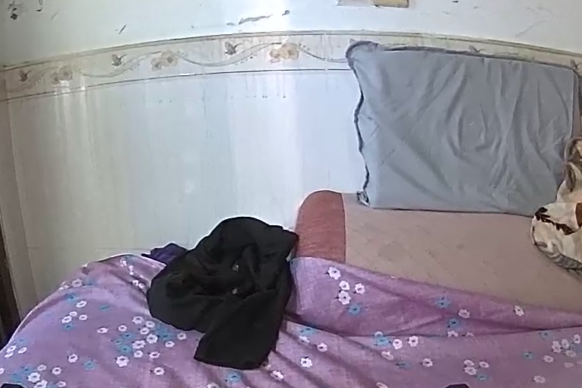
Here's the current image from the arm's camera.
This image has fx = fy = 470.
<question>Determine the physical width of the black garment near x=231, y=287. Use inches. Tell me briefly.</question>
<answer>Measured across, the black garment near x=231, y=287 comes to 10.5 in.</answer>
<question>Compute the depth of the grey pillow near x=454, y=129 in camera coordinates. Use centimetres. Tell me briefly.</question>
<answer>Relative to the camera, the grey pillow near x=454, y=129 sits at a depth of 91.3 cm.</answer>
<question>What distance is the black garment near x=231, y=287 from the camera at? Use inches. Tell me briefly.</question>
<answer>Relative to the camera, the black garment near x=231, y=287 sits at a depth of 35.6 in.</answer>
